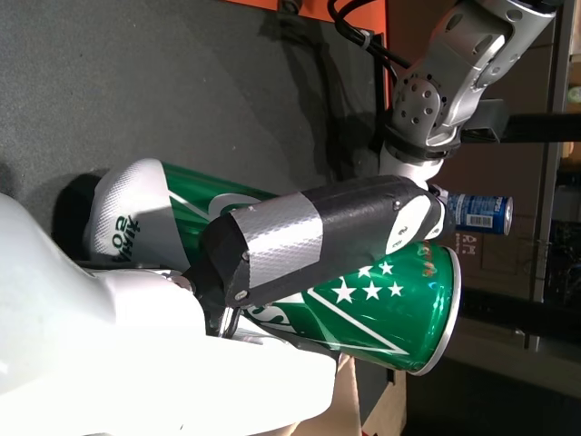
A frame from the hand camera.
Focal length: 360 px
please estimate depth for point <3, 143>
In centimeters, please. About 14.5cm
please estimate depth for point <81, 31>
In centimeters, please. About 16.3cm
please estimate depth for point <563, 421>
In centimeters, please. About 202.5cm
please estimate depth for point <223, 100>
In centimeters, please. About 23.6cm
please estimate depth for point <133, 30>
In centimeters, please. About 18.2cm
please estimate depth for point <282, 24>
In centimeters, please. About 27.4cm
